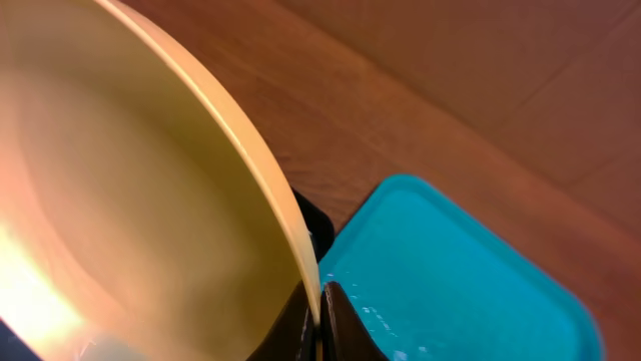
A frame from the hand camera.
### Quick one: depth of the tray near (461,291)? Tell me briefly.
Around 36.0 centimeters.

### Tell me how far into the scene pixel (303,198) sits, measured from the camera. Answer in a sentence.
It's 34.7 centimeters away.

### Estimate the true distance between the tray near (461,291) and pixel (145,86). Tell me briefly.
Close to 37.1 centimeters.

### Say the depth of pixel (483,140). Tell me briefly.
Around 51.4 centimeters.

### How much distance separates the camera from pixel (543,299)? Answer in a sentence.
That's 38.2 centimeters.

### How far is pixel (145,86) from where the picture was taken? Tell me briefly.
9.5 centimeters.

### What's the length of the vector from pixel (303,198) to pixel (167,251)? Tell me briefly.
Just about 22.7 centimeters.

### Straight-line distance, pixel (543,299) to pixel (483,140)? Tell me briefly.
Around 24.3 centimeters, point to point.

